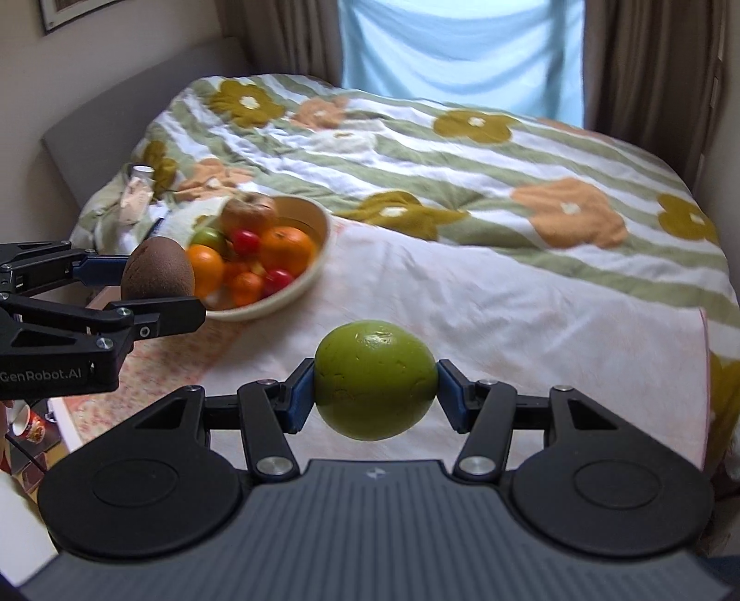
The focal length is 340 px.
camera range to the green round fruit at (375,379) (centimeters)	11.7
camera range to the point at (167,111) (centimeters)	100.9
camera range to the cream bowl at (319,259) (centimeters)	33.5
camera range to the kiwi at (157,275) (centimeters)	14.6
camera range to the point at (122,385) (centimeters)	28.8
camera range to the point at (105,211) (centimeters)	91.3
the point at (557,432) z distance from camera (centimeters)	6.5
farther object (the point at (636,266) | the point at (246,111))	point at (246,111)
